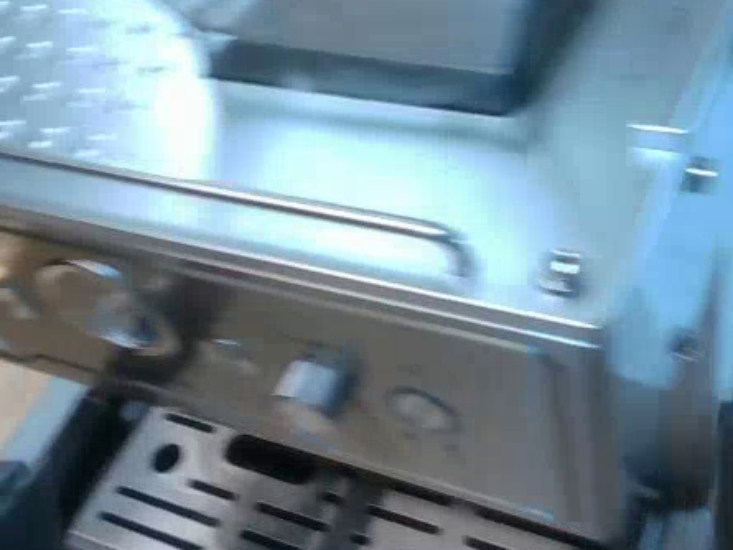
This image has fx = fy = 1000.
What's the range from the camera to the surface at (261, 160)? About 268 mm from the camera.
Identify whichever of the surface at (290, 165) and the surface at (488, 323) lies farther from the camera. It would be the surface at (290, 165).
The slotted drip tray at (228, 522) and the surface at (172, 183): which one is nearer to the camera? It's the surface at (172, 183).
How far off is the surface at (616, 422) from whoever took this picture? Depth: 239 mm.
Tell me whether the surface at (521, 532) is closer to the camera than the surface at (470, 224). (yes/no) no
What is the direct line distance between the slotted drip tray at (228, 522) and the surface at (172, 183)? It comes to 285 mm.
